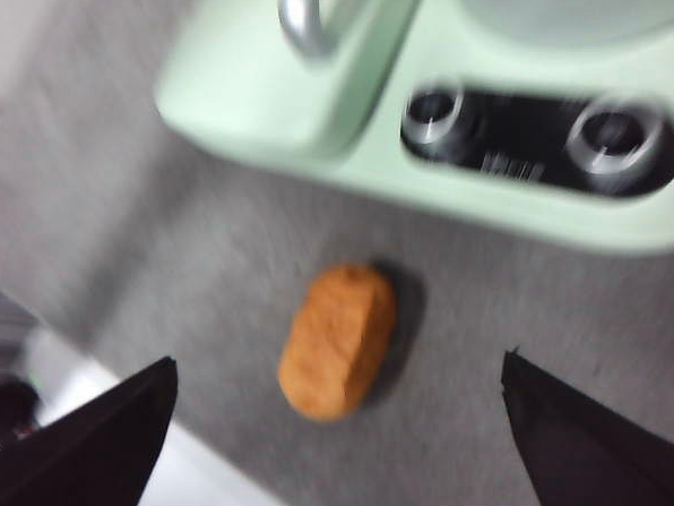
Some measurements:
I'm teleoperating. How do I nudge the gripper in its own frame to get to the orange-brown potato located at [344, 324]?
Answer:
right by 0.2 centimetres; down by 7.0 centimetres; forward by 14.6 centimetres
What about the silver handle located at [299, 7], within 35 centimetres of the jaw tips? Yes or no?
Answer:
yes
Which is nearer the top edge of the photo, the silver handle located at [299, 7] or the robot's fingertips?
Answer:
the silver handle located at [299, 7]
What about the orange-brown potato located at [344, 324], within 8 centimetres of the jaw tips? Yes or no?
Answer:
no
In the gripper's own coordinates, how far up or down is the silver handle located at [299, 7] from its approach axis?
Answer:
up by 9.3 centimetres
